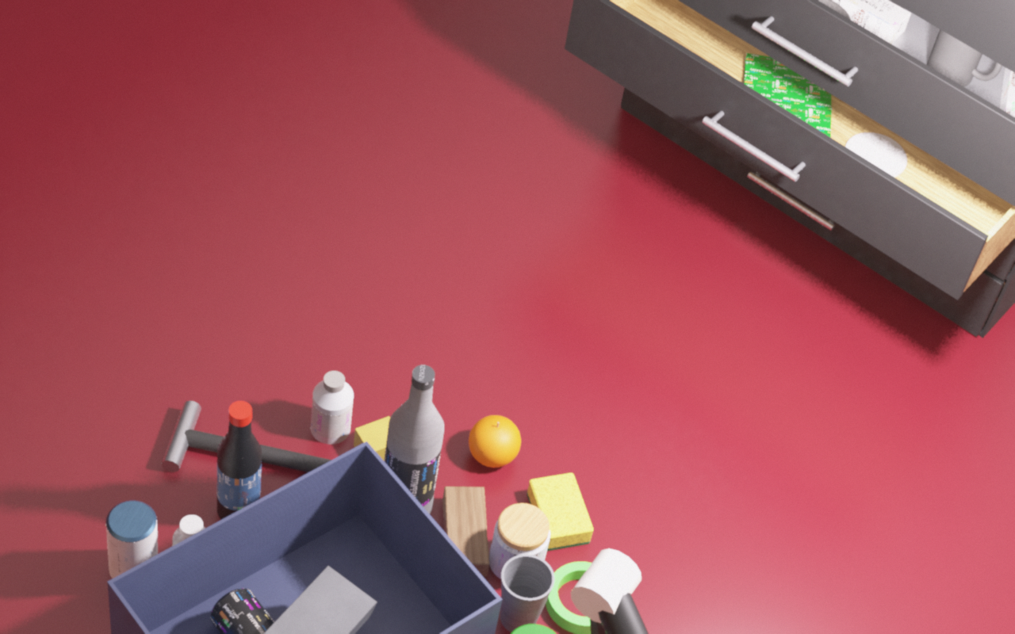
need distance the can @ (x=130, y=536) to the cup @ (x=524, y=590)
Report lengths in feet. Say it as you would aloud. two feet
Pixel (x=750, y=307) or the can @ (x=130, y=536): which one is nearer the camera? the can @ (x=130, y=536)
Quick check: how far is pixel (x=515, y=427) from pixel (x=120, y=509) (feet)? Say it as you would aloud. two feet
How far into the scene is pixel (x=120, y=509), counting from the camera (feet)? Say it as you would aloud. eight feet
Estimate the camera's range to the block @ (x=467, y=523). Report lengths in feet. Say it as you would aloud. nine feet
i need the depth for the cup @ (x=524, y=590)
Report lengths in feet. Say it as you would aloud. nine feet
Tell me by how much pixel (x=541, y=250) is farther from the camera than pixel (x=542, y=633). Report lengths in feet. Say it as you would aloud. two feet
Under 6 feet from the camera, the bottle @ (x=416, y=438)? nope
